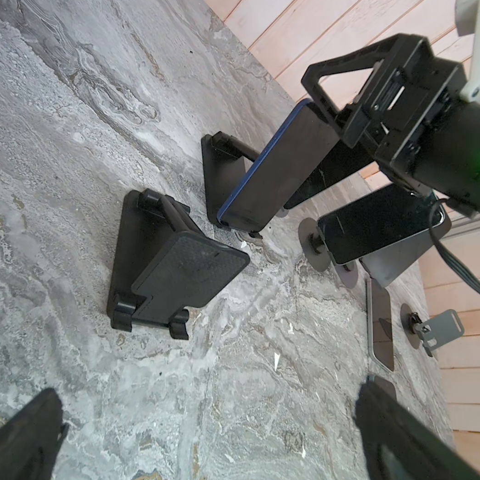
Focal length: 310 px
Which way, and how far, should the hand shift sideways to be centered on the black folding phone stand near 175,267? I'd say 0.021 m left.
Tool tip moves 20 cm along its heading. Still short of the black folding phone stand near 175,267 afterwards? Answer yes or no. no
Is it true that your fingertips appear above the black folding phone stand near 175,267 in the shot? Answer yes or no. No.
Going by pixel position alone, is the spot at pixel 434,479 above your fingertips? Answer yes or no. No.
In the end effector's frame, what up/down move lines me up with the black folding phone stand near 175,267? Shift 0.036 m down.
